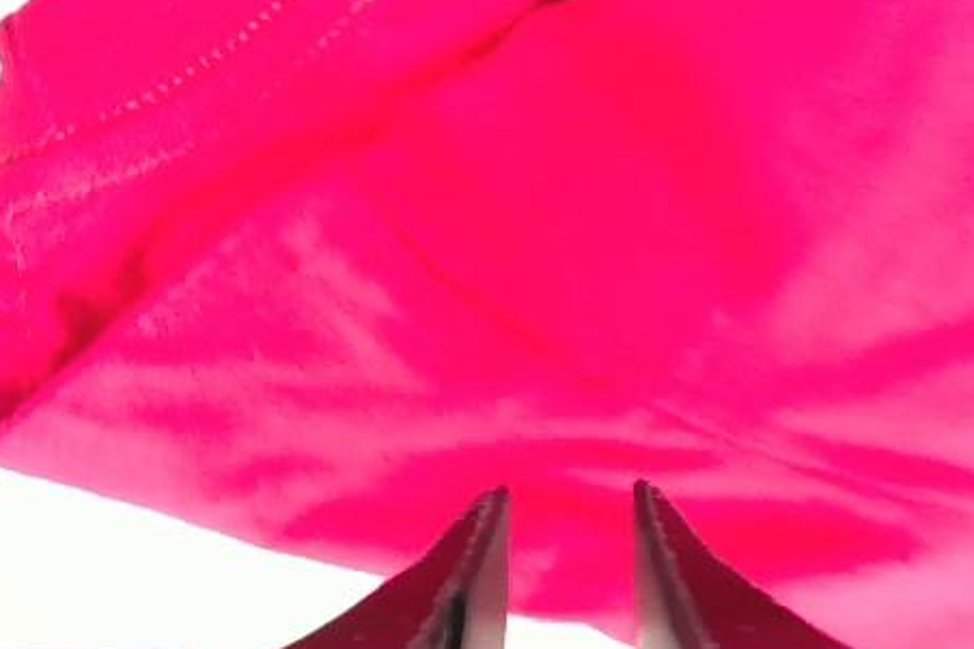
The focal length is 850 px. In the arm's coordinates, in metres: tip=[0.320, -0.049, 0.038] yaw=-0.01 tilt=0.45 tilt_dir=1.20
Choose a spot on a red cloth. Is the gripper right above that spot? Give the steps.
Red cloth: pixel (819, 210)
Going straight down, the gripper lands at: (547, 440)
Offset right in the image ≈ 0.048 m
Offset up in the image ≈ 0.047 m
Image right, in the arm's axes = (cos(yaw), sin(yaw)) = (cos(-0.01), sin(-0.01)) = (1.000, -0.010)
Image up, in the arm's axes = (-sin(yaw), cos(yaw)) = (0.010, 1.000)
Move = offset right × image right + offset up × image up = 0.048 × (1.000, -0.010) + 0.047 × (0.010, 1.000) = (0.048, 0.047) m
Target = tip + move = (0.320, -0.049) + (0.048, 0.047) = (0.368, -0.002) m
Length of the move = √(0.048² + 0.047²) = 0.067 m
Lined up (within 0.02 m)? 0.067 ≥ 0.02, so no
